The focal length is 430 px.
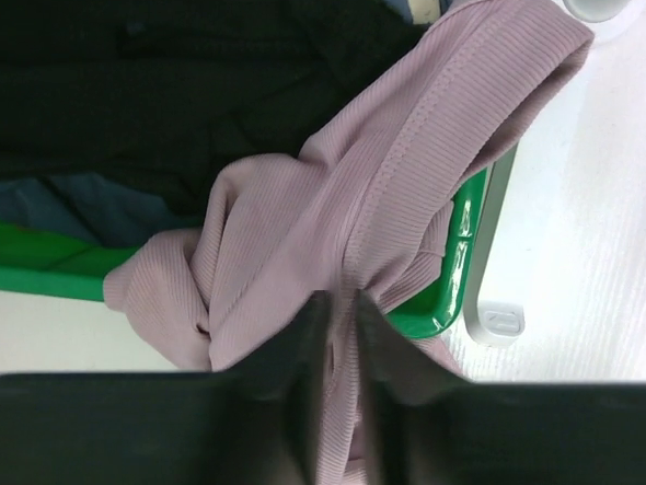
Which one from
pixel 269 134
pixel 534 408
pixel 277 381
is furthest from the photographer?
pixel 269 134

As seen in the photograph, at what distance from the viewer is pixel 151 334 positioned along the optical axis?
18.6 centimetres

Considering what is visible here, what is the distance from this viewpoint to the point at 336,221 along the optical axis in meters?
0.14

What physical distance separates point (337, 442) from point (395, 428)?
10.9 cm

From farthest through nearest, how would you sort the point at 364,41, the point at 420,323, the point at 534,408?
the point at 420,323 → the point at 364,41 → the point at 534,408

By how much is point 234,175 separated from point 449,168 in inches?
3.53

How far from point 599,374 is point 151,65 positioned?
29.4cm

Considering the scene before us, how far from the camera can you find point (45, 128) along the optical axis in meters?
0.16

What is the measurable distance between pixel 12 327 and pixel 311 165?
0.21 metres

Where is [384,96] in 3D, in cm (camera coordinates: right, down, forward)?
(2.1, -5.0, 14.6)

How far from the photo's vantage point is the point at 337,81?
0.15m

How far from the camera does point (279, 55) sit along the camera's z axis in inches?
5.83

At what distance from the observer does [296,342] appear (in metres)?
0.10

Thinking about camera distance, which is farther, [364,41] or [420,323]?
[420,323]

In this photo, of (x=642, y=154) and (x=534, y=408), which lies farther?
(x=642, y=154)

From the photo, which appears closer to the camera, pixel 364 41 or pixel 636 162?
pixel 364 41

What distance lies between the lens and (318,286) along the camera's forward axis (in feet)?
0.47

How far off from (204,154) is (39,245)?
10.6cm

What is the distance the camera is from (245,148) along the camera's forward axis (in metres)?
0.17

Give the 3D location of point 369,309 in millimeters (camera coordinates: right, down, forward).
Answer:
(14, 19, 123)

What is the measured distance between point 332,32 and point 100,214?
157 millimetres

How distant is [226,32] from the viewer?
5.57 inches

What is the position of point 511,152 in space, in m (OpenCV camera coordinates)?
(0.098, -0.047, 0.218)
